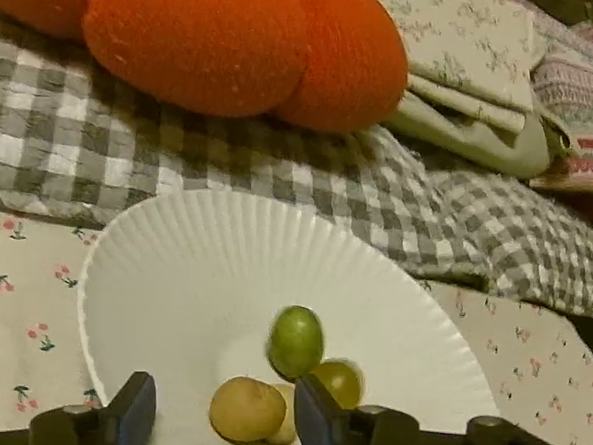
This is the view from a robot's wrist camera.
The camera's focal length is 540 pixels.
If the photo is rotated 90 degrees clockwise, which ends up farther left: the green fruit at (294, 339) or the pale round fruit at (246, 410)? the pale round fruit
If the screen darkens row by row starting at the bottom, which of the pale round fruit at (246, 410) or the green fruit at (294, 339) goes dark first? the pale round fruit
